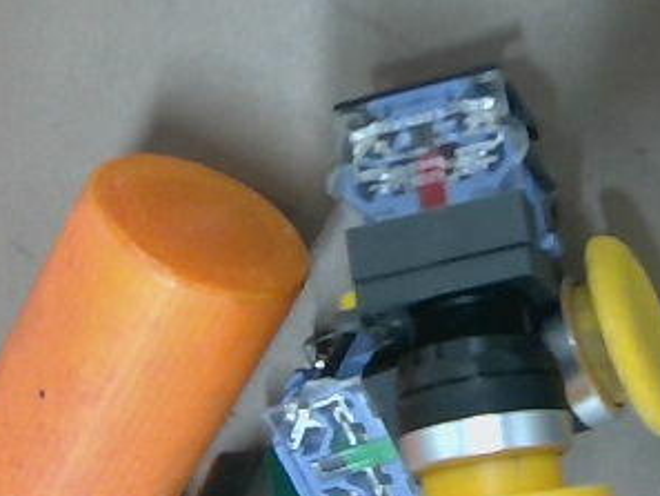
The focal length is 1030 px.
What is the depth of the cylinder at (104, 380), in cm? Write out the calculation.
Actual span ≈ 4.3 cm
Edge pixels: (12, 333), (213, 437)
Span in pixels = sqrt((213 - 12)^2 + (437 - 333)^2) = 226 px
Depth = focal length * actual span / span in pixels = 1030 * 4.3 / 226 = 19.6 cm
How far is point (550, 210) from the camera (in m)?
0.193
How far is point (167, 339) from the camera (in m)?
0.185
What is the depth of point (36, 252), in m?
0.231
